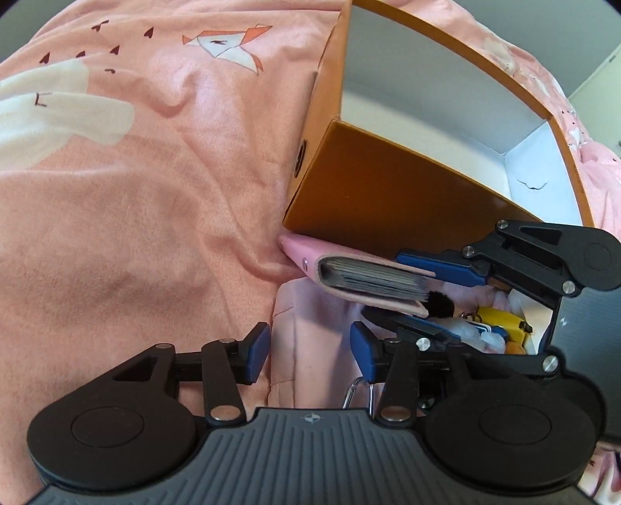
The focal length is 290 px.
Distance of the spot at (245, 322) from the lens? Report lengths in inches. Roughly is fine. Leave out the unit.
6
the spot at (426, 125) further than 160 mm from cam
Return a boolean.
True
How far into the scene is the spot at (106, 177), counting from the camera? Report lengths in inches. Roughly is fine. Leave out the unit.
4
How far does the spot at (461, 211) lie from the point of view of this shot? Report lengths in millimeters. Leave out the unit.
153
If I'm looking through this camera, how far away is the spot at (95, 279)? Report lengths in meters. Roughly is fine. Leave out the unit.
0.09
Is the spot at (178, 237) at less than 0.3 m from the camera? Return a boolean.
True
